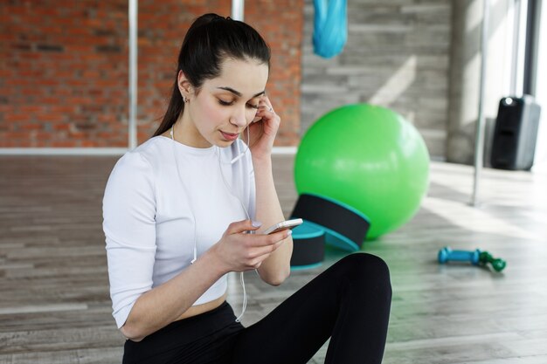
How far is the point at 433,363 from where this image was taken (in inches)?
81.3

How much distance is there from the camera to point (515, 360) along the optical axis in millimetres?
2088

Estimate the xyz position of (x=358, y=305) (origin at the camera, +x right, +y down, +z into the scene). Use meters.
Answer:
(0.17, 0.24, 1.32)

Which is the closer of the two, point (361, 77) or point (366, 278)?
point (366, 278)

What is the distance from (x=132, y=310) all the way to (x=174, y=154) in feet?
1.10

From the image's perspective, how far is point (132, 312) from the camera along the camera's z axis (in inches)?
49.9

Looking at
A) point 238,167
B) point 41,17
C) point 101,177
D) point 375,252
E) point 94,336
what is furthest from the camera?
point 41,17

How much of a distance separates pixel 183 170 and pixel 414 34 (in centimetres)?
716

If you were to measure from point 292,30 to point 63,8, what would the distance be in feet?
8.68

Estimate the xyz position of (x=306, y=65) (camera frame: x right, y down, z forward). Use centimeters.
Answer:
(40, -142, 822)

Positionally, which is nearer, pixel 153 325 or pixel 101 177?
pixel 153 325

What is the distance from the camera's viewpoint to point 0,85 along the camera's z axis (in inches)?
295

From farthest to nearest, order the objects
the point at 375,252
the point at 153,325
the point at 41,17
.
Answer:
the point at 41,17, the point at 375,252, the point at 153,325

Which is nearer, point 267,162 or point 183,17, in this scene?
point 267,162

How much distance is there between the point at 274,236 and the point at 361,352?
0.30m

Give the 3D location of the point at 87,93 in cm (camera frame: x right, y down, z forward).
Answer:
(-211, -100, 770)

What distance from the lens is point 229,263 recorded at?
47.1 inches

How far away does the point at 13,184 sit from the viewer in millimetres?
5414

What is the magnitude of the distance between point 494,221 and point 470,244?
0.77m

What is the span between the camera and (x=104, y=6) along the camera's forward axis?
7609mm

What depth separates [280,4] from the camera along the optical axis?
809cm

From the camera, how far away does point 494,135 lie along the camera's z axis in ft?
22.9

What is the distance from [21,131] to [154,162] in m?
6.74
